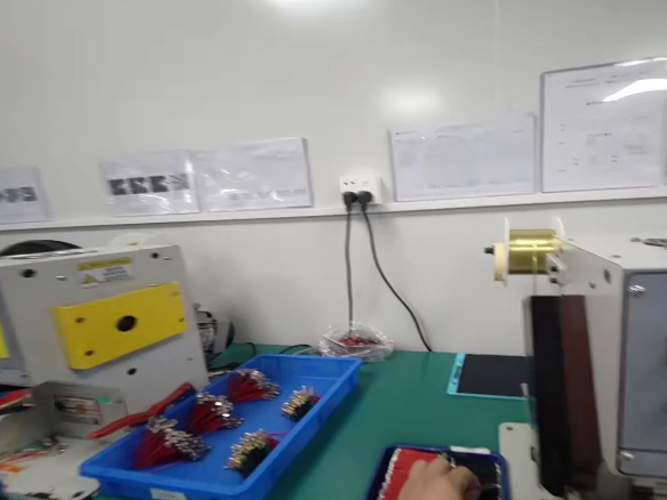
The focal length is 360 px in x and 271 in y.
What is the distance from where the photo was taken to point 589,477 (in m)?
0.235

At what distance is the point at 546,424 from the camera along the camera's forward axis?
25.4cm

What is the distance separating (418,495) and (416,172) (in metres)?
0.720

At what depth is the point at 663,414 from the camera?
7.27 inches

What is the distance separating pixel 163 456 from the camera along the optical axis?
1.829 ft

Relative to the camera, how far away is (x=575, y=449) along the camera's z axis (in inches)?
9.31

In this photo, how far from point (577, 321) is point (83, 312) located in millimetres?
589

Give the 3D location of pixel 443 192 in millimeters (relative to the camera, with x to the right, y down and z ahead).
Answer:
(240, -168, 753)

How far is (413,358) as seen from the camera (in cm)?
83.5

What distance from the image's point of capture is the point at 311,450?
54.5 centimetres

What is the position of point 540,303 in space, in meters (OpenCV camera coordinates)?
(0.178, 0.062, 0.280)

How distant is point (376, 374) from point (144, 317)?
0.446 metres

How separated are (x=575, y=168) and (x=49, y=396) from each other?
105.1 cm

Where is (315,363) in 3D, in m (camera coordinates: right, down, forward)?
(-0.031, 0.317, 0.778)

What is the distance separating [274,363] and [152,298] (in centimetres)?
32.4

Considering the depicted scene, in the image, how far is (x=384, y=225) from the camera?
820 millimetres

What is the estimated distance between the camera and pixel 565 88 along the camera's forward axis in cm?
60.4
